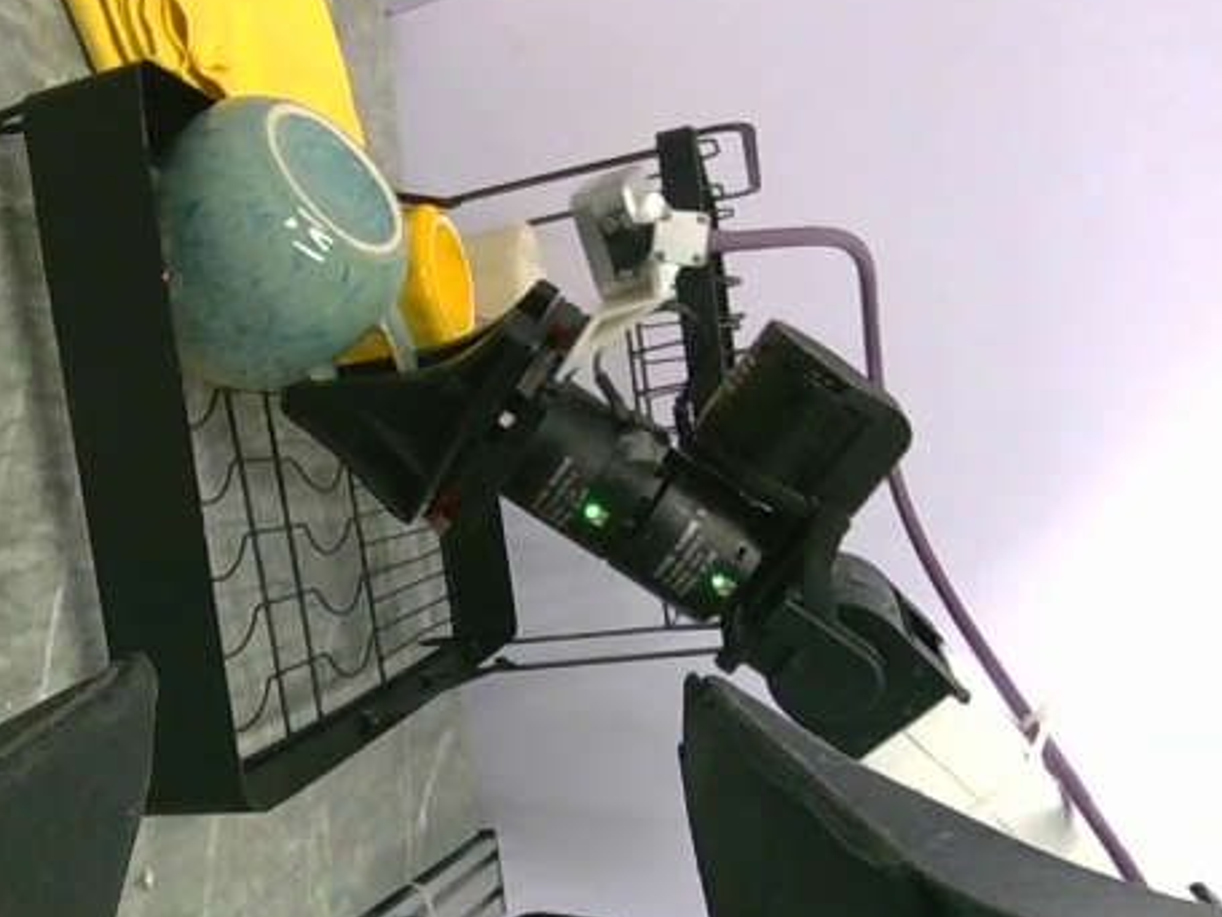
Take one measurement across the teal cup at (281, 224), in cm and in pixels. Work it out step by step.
True size ~ 10.9 cm
Edges: (263, 99), (303, 377)
Size in the image = sqrt((303 - 263)**2 + (377 - 99)**2) = 281 px
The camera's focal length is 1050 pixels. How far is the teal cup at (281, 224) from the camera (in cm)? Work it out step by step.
Depth = focal length * true size / size in the image = 1050 * 10.9 / 281 = 40.7 cm
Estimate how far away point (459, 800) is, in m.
0.810
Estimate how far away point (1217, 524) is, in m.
0.712
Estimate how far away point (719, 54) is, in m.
0.822
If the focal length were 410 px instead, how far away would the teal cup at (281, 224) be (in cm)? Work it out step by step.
Depth = focal length * true size / size in the image = 410 * 10.9 / 281 = 15.9 cm
